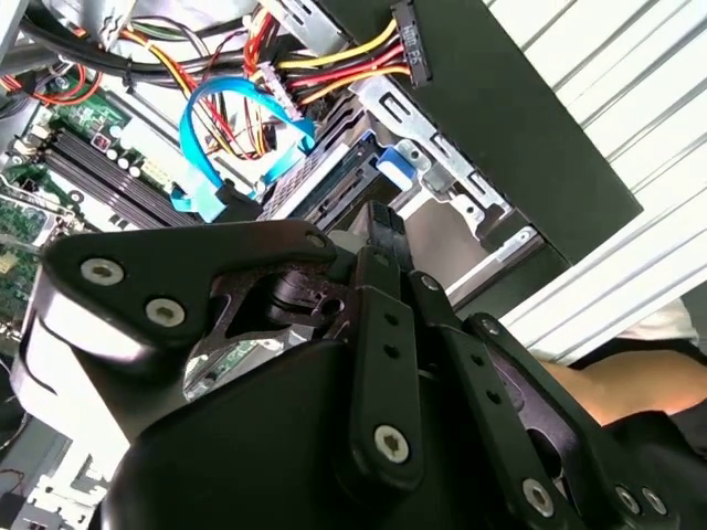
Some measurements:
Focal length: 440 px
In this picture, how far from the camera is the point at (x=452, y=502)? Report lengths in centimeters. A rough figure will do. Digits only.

7

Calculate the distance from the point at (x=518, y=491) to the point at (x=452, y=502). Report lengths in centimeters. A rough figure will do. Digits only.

1

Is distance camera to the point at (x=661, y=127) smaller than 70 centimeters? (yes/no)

yes

